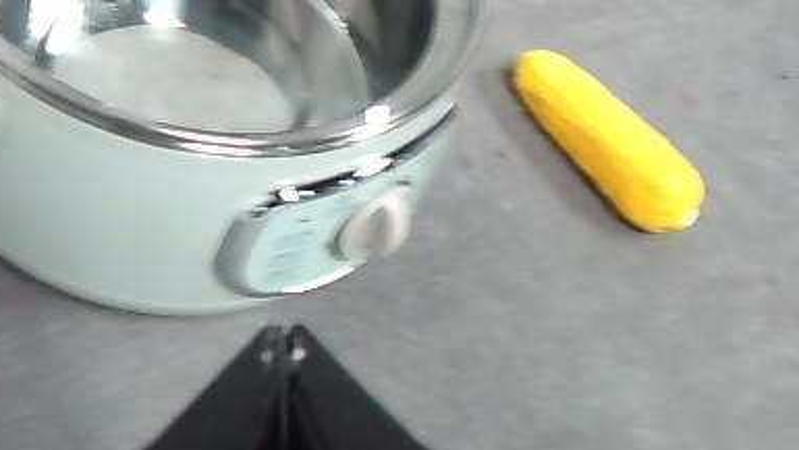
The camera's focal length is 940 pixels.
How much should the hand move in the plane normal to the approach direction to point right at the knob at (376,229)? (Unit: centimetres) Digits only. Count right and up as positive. [3.7, -8.3]
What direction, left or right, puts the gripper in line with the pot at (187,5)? left
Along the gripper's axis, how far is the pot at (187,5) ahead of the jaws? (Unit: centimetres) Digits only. 39.2
